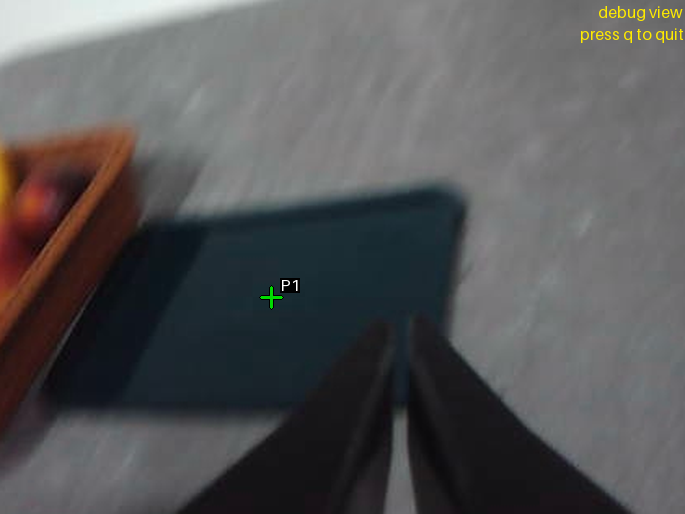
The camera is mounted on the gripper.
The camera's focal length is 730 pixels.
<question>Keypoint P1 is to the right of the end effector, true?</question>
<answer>No</answer>
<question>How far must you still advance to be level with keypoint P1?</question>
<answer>297 millimeters</answer>
